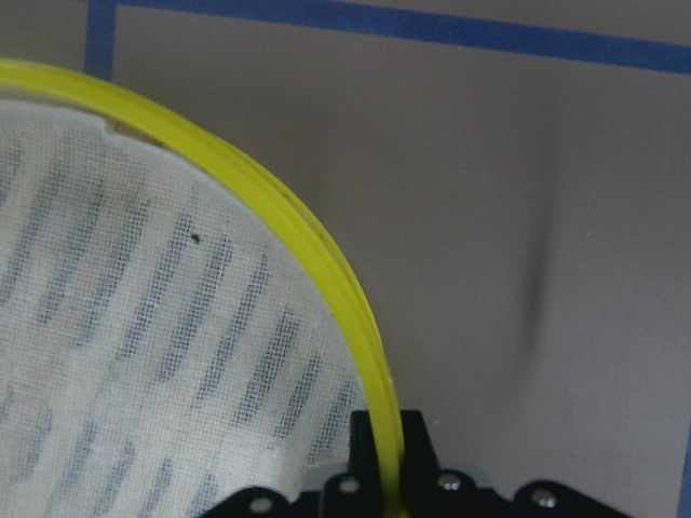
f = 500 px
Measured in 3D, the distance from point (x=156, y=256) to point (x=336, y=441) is 82 mm.
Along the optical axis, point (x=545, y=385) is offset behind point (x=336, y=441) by 26 mm.
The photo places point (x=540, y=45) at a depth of 174 mm.
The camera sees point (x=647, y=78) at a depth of 176 mm.
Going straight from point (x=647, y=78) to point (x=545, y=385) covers 116 mm.
